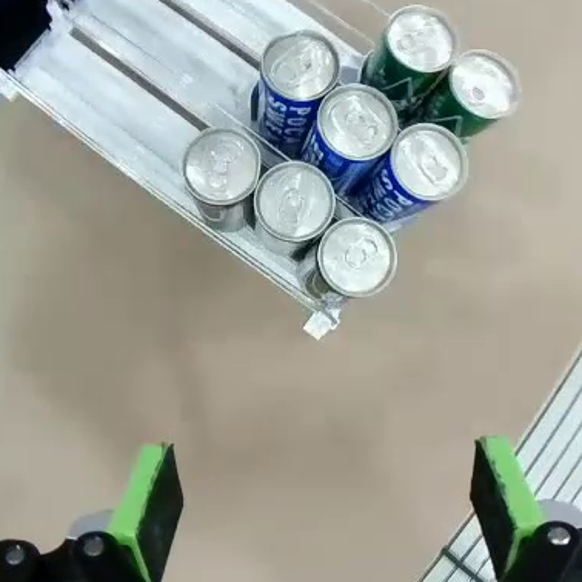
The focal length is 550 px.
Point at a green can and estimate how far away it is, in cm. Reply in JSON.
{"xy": [476, 93], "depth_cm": 35.3}
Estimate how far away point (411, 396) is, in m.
0.48
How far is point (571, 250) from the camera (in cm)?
51.8
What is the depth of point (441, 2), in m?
0.51
